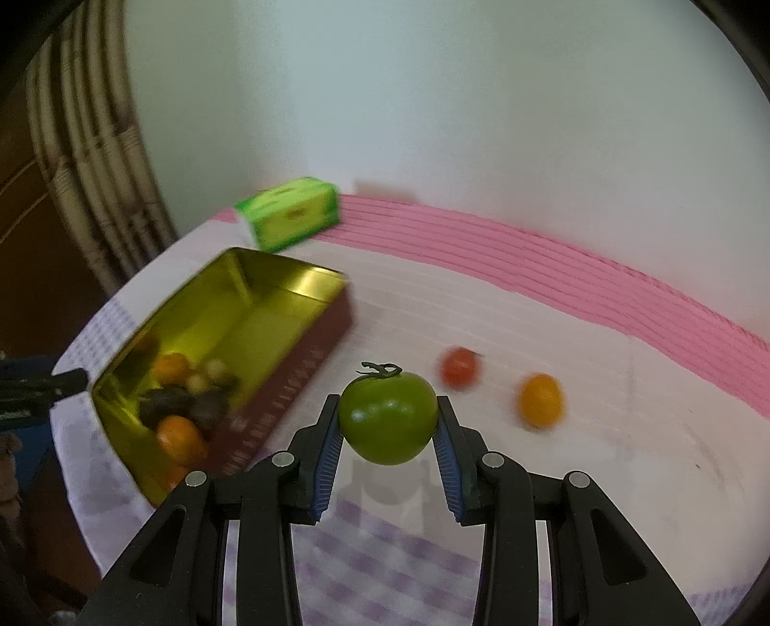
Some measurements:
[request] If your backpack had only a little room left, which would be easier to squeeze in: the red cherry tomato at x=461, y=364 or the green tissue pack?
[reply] the red cherry tomato
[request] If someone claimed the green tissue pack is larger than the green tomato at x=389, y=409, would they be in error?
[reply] no
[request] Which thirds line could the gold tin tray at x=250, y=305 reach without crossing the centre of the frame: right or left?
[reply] left
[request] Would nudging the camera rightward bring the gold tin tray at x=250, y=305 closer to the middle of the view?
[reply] no
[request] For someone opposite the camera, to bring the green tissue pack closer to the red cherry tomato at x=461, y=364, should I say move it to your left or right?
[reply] left
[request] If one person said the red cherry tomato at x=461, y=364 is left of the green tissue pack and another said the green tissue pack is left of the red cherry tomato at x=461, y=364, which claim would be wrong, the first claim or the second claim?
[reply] the first claim
